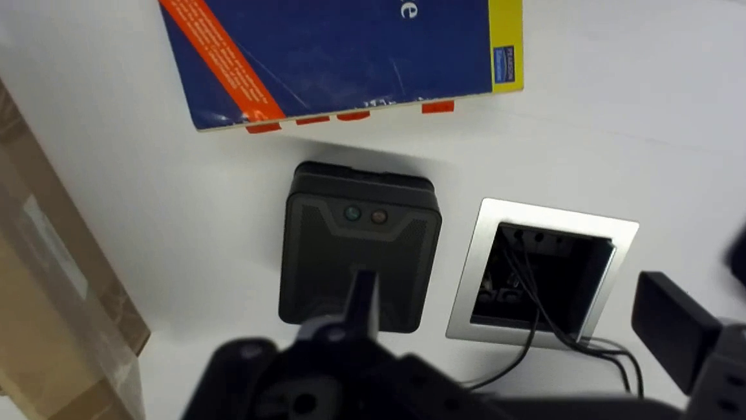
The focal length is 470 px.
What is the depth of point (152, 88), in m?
0.365
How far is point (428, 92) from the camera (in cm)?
34.5
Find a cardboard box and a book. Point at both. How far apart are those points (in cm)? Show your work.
Cardboard box: pixel (74, 334), depth ≈ 28.1 cm
Book: pixel (304, 60), depth ≈ 32.9 cm
Offset across the image ≈ 21.9 cm
Depth offset = 32.9 − 28.1 = 4.8 cm
Distance = √(offset across the image² + depth offset²) = √(21.9² + 4.8²) = 22.4 cm
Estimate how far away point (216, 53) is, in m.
0.319
